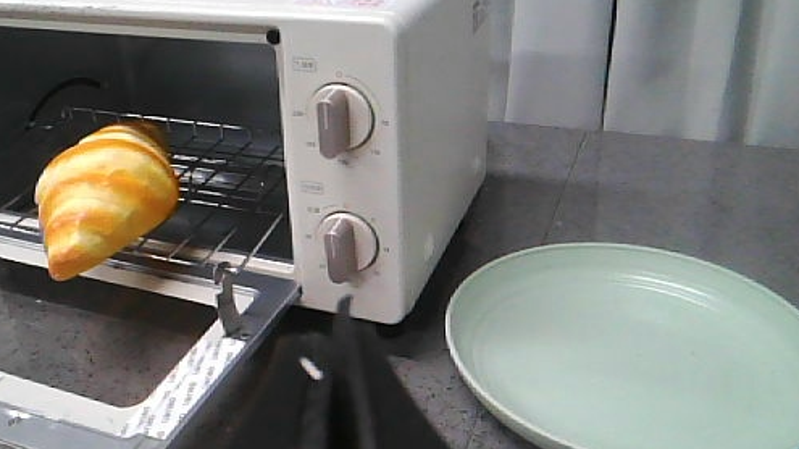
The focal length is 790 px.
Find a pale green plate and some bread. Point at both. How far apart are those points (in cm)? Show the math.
Pale green plate: at (648, 364), depth ≈ 44.4 cm
Bread: at (110, 186), depth ≈ 44.3 cm
Difference in the image plane ≈ 31.4 cm
Depth difference = 44.4 − 44.3 = 0.1 cm
Straight-line distance = √(difference in the image plane² + depth difference²) = √(31.4² + 0.1²) = 31.4 cm
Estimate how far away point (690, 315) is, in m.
0.475
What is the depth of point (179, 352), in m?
0.481
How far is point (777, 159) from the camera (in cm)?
68.3
